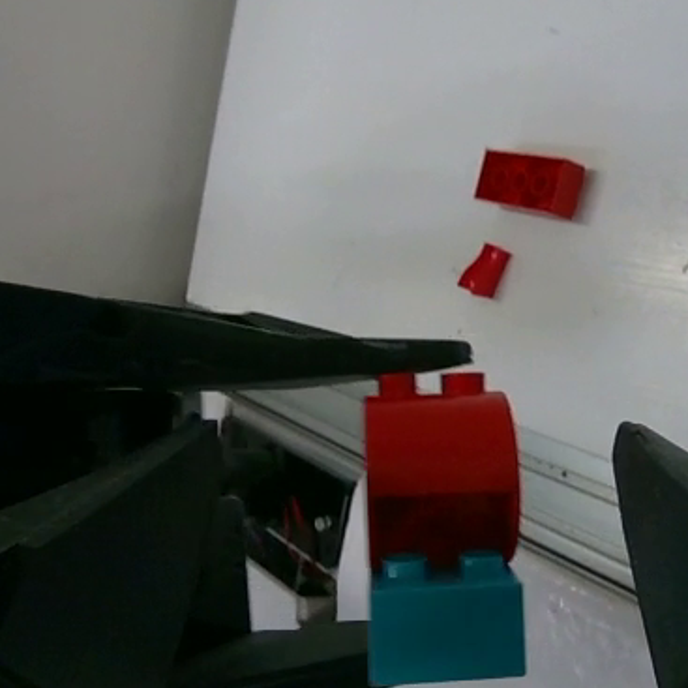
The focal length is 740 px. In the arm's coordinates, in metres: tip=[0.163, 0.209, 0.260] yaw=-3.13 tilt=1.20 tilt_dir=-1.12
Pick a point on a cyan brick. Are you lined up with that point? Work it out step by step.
Cyan brick: pixel (448, 623)
Spot straight below the gripper: (422, 439)
Gap right in the image: about 0.004 m
Gap up in the image: about -0.036 m
Image right, in the arm's axes = (cos(yaw), sin(yaw)) = (cos(-3.13), sin(-3.13)) = (-1.000, -0.012)
Image up, in the arm's axes = (-sin(yaw), cos(yaw)) = (0.012, -1.000)
Move = gap right * image right + gap up * image up = 0.004 * (-1.000, -0.012) + (-0.036) * (0.012, -1.000) = (-0.004, 0.036) m
Target = tip + move = (0.163, 0.209) + (-0.004, 0.036) = (0.159, 0.245) m
Length of the move = sqrt((-0.004)^2 + 0.036^2) = 0.036 m
Lined up (within 0.02 m)? 0.036 >= 0.02, so no
